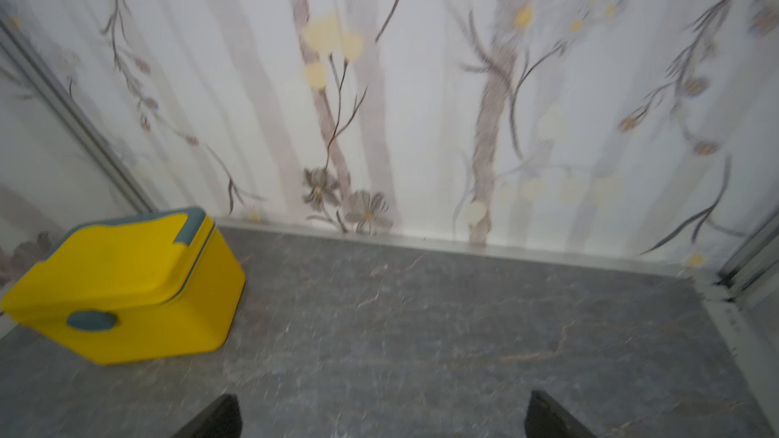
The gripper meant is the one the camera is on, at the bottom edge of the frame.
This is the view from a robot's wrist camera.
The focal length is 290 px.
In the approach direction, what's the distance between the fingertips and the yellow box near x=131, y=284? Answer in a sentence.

The remaining forward travel before the fingers are even with the yellow box near x=131, y=284 is 9.2 inches.

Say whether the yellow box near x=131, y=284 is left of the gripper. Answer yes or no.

yes

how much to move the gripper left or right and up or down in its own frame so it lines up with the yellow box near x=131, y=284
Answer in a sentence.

The in-plane displacement from the gripper axis to the yellow box near x=131, y=284 amounts to 11.9 inches to the left and 4.2 inches down.

